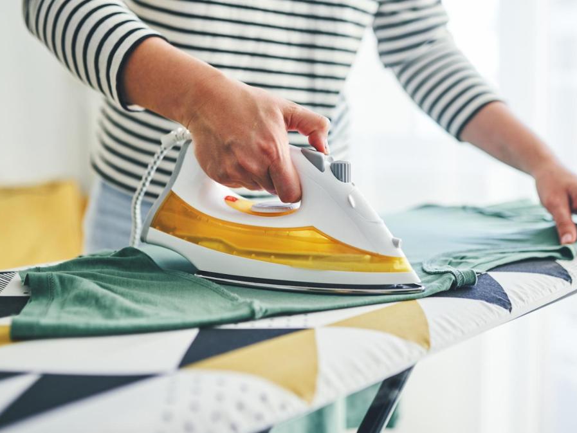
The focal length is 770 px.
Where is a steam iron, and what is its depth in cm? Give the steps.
Position in the image: (275, 230)
Endpoints: (134, 197), (410, 265)
Span in pixels = √((410 − 134)² + (265 − 197)²) = 284 px
True span ≈ 27.2 cm
Depth = focal length × true span ÷ span in pixels = 770 × 27.2 ÷ 284 = 73.7 cm
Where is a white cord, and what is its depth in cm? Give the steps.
Position in the image: (149, 176)
Endpoints: (128, 244), (180, 127)
Span in pixels = √((180 − 128)² + (244 − 127)²) = 128 px
True span ≈ 13.9 cm
Depth = focal length × true span ÷ span in pixels = 770 × 13.9 ÷ 128 = 83.6 cm
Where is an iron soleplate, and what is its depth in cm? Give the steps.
Position in the image: (312, 285)
Endpoints: (196, 275), (423, 291)
Span in pixels = √((423 − 196)² + (291 − 275)²) = 228 px
True span ≈ 20.9 cm
Depth = focal length × true span ÷ span in pixels = 770 × 20.9 ÷ 228 = 70.6 cm
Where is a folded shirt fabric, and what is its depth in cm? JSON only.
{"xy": [208, 302], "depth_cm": 65.3}
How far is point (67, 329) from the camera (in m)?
0.570
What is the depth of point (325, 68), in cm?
105.6
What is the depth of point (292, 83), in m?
1.040
